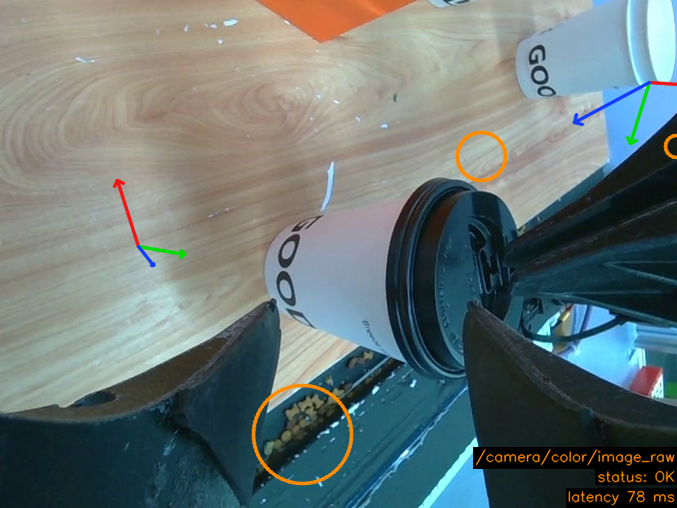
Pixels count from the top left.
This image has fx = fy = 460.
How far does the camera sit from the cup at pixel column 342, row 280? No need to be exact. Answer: approx. 20 centimetres
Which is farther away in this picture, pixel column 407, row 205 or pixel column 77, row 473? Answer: pixel column 407, row 205
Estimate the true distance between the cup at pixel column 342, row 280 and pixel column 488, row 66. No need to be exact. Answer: approx. 32 centimetres
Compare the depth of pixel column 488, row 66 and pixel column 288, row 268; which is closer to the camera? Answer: pixel column 288, row 268
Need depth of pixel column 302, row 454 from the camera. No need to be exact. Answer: approx. 29 centimetres
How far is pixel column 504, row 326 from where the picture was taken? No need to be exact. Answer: approx. 12 centimetres
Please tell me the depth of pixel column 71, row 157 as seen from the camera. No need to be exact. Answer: approx. 20 centimetres
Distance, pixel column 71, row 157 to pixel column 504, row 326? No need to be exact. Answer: approx. 19 centimetres
